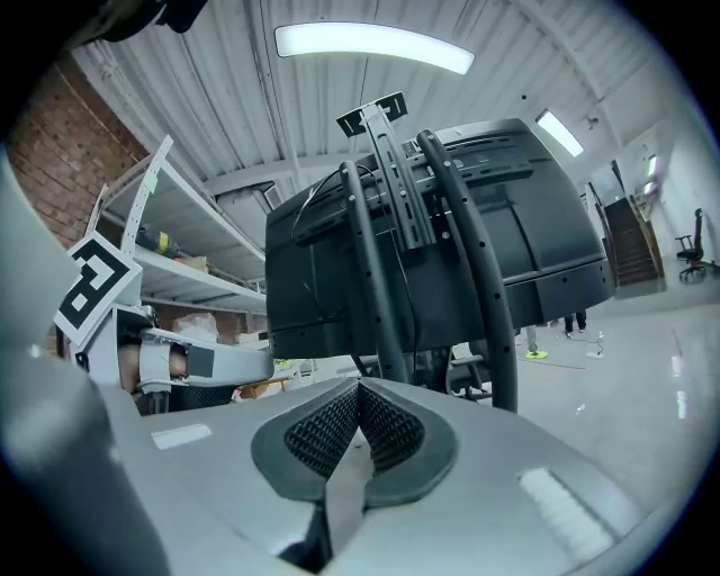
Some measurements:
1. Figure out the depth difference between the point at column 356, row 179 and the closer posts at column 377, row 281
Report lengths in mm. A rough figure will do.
50
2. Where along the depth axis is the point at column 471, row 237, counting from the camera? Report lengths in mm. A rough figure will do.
262
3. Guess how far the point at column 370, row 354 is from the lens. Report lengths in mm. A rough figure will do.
399
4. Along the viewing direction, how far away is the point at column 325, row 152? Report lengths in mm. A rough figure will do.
1544
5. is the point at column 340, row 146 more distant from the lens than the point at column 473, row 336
yes
